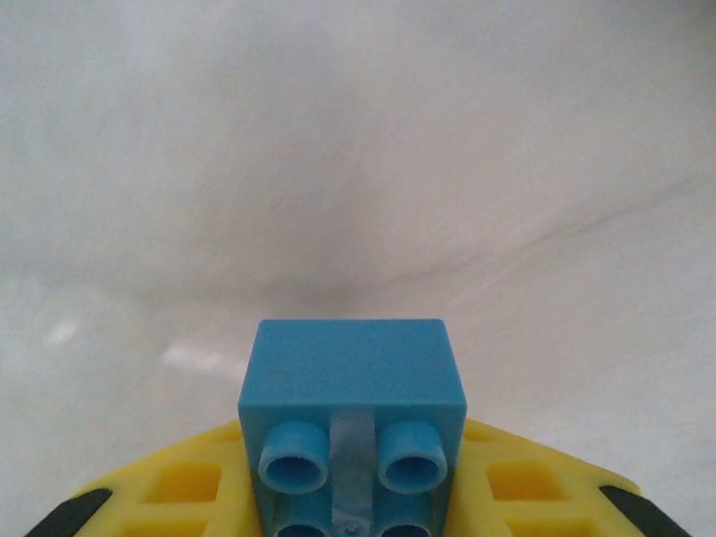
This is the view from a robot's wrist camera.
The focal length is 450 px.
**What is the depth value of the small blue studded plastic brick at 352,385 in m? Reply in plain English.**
Seen from the camera, the small blue studded plastic brick at 352,385 lies at a depth of 0.062 m.

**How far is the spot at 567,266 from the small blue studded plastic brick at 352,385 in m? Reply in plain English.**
The Euclidean distance from the spot at 567,266 to the small blue studded plastic brick at 352,385 measures 0.104 m.

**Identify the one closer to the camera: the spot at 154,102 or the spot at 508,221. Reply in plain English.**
For the spot at 154,102 versus the spot at 508,221, closer to the camera is the spot at 154,102.

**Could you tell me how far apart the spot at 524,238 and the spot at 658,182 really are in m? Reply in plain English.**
From the spot at 524,238 to the spot at 658,182 it is 0.044 m.

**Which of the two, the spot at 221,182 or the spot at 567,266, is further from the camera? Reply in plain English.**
Of the two, the spot at 221,182 and the spot at 567,266, the farther is the spot at 567,266.

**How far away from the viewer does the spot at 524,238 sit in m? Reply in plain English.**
Looking through the camera, the spot at 524,238 is about 0.134 m away.

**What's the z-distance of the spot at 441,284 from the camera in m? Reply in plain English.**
The camera sees the spot at 441,284 at a depth of 0.136 m.

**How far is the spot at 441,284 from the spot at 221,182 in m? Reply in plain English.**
The actual distance between the spot at 441,284 and the spot at 221,182 is close to 0.069 m.

